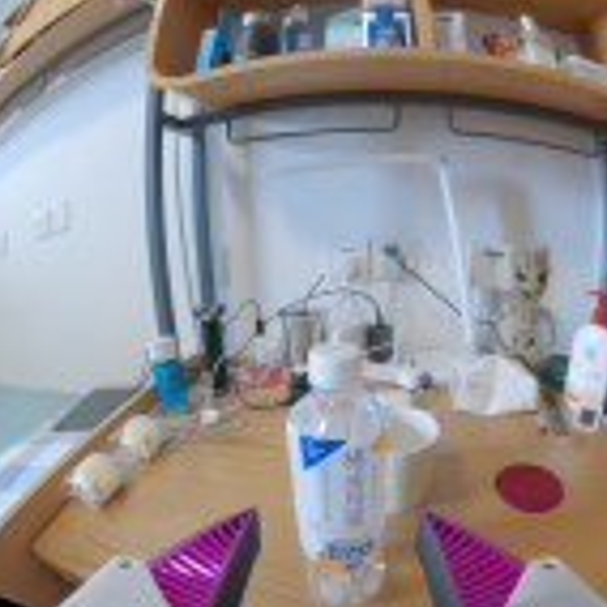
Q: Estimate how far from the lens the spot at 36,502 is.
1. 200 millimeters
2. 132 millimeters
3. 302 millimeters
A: 3
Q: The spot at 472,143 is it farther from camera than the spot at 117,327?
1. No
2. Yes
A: 1
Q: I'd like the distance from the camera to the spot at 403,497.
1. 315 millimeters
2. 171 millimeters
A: 1
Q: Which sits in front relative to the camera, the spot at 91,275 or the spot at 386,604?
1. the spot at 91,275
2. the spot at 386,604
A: 2
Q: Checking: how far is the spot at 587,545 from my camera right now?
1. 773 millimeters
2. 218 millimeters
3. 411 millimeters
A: 2
